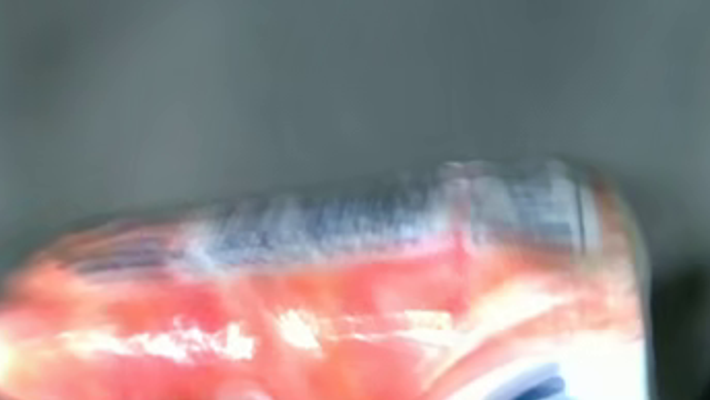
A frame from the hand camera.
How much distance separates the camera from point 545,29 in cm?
The depth at point 545,29 is 7.1 cm.
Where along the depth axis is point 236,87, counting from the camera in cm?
Point 236,87 has a depth from the camera of 8.2 cm.
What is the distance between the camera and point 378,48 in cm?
The photo places point 378,48 at a depth of 7.6 cm.
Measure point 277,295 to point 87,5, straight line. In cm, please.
A straight line from point 277,295 to point 87,5 would be 4.1 cm long.
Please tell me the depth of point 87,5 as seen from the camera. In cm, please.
The camera sees point 87,5 at a depth of 8.0 cm.
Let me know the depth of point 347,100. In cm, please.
Point 347,100 is at a depth of 8.0 cm.
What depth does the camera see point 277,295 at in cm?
The z-distance from the camera to point 277,295 is 7.6 cm.
